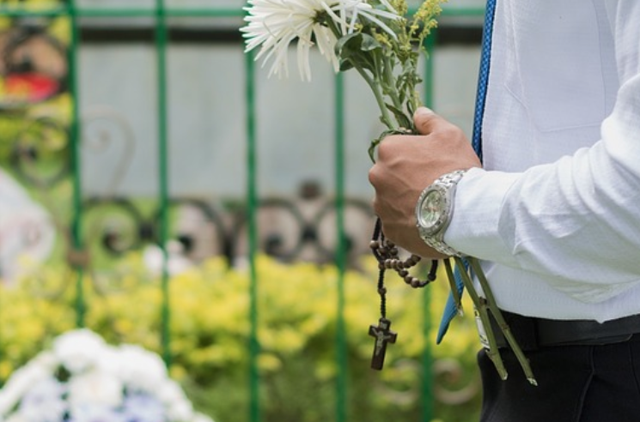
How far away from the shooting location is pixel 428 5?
1476 mm

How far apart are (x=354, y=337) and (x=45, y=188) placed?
943 millimetres

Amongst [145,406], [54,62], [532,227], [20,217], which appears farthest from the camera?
[54,62]

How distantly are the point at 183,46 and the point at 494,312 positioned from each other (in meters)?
3.28

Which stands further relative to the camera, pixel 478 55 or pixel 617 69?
pixel 478 55

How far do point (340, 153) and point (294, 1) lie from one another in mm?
2154

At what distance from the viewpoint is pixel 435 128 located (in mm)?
1447

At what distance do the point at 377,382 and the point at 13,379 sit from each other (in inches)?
41.9

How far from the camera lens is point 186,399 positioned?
11.6 feet

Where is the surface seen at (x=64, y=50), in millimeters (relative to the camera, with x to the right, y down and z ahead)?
(-854, -537, 4973)

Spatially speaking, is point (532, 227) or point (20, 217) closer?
point (532, 227)

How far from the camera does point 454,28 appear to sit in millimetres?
4531

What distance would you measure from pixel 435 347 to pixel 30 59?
1.94m

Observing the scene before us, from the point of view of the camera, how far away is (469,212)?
1346mm

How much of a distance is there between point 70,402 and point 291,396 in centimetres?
93

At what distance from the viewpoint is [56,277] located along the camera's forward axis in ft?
13.2

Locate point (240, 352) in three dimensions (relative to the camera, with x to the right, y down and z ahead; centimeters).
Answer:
(-19, 35, 365)

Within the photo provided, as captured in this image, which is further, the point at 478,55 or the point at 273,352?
the point at 478,55

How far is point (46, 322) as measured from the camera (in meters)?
3.74

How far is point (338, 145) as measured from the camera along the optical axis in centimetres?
359

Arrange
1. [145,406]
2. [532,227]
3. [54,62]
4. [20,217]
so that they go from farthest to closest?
[54,62], [20,217], [145,406], [532,227]

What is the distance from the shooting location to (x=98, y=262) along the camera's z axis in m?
6.17

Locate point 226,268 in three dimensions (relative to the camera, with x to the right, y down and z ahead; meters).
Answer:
(-0.27, 0.17, 4.34)
